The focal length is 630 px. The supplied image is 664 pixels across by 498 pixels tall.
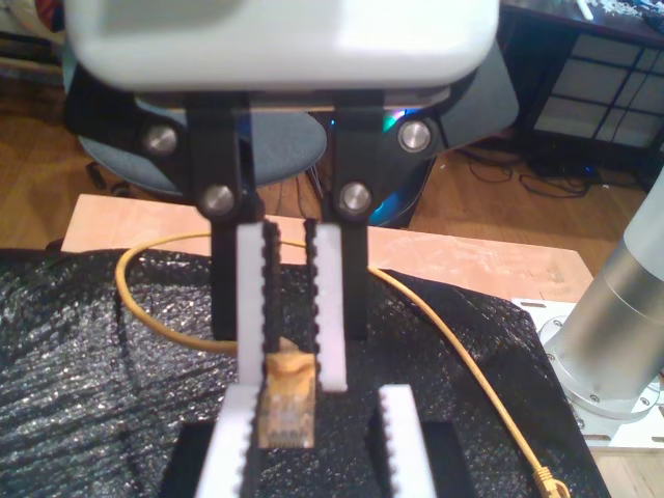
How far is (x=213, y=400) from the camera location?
0.442 meters

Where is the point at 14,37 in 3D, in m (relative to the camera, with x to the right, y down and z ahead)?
(-0.961, -0.650, 1.919)

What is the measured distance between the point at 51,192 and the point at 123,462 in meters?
1.635

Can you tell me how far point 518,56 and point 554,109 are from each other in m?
0.315

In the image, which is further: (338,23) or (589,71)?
(589,71)

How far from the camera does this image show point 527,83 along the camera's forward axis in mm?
2415

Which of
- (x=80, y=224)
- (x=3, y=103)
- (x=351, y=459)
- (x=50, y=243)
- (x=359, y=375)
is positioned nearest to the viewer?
(x=351, y=459)

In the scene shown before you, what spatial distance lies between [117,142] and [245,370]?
56 mm

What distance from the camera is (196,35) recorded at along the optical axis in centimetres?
10.7

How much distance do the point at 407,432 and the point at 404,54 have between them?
0.217 ft

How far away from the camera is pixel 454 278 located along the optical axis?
2.387 feet

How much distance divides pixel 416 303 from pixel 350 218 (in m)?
0.433

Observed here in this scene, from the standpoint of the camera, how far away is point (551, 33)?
2268mm

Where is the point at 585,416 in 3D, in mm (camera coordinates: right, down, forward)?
(239, 154, 606)

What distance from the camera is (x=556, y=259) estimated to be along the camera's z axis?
31.62 inches

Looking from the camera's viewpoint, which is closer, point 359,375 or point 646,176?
point 359,375

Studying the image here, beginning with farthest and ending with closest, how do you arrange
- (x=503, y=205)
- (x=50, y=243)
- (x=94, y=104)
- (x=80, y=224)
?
(x=503, y=205) → (x=50, y=243) → (x=80, y=224) → (x=94, y=104)

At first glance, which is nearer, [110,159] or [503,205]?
[110,159]

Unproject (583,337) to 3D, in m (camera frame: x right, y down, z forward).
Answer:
(0.238, 0.080, 0.607)

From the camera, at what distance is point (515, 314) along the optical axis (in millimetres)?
595

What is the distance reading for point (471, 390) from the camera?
50.1 cm

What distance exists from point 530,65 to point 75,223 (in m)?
2.073

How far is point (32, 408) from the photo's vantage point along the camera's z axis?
410mm
